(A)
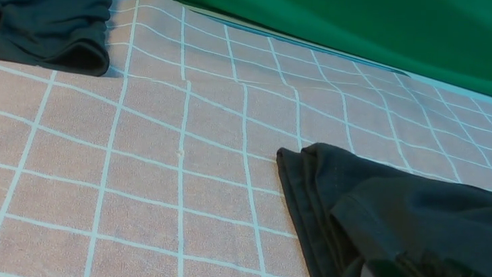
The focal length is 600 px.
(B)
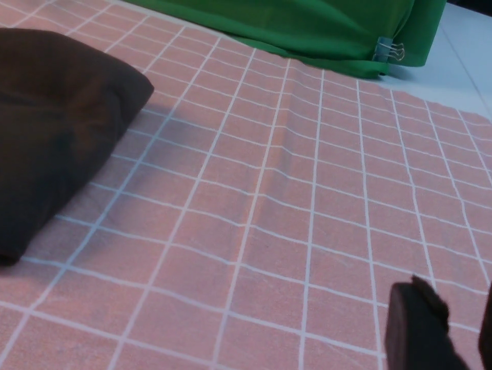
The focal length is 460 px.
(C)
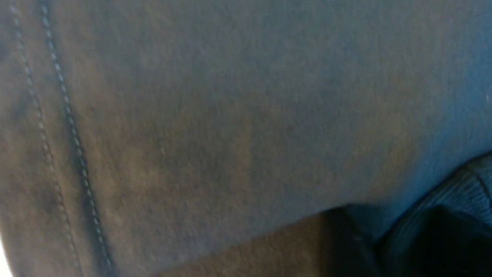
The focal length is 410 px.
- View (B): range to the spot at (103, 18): 59.1 cm.
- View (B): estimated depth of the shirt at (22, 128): 33.4 cm.
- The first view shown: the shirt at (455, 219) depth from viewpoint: 39.7 cm.
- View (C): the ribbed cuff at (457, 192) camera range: 11.1 cm.
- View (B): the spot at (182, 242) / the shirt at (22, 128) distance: 13.4 cm.
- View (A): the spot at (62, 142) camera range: 36.4 cm.
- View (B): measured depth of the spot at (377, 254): 35.3 cm.
